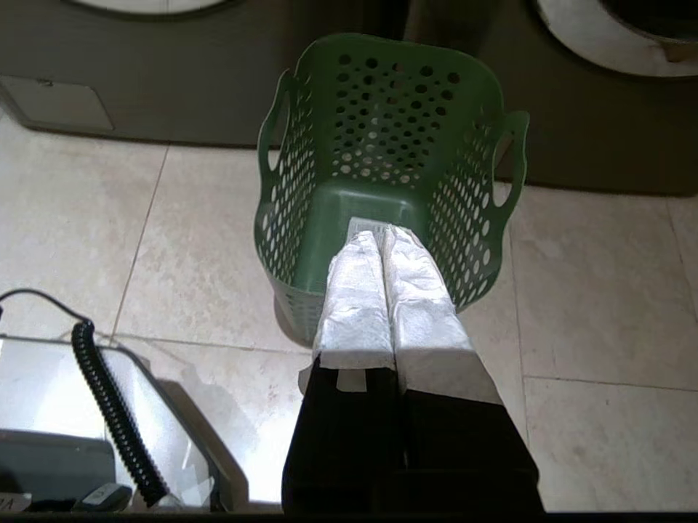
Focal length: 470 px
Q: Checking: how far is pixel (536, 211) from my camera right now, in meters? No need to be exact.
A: ~0.92 meters
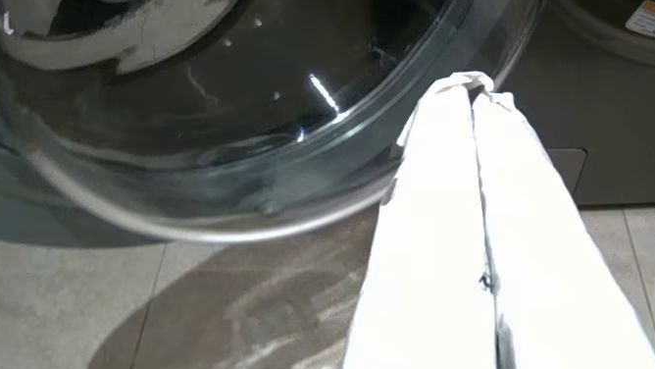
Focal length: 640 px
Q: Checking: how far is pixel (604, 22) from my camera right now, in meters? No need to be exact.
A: ~0.65 meters
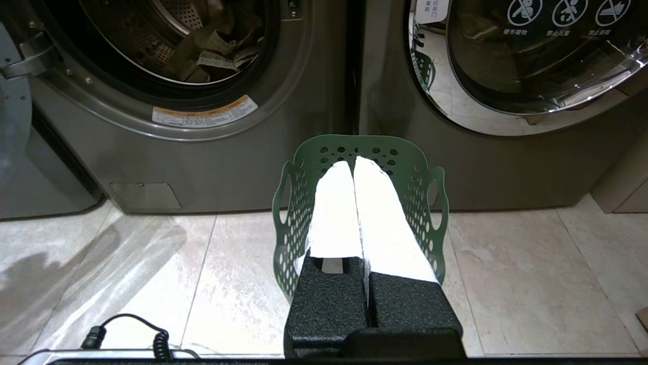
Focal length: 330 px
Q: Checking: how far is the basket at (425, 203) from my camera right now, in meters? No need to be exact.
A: ~0.64 meters
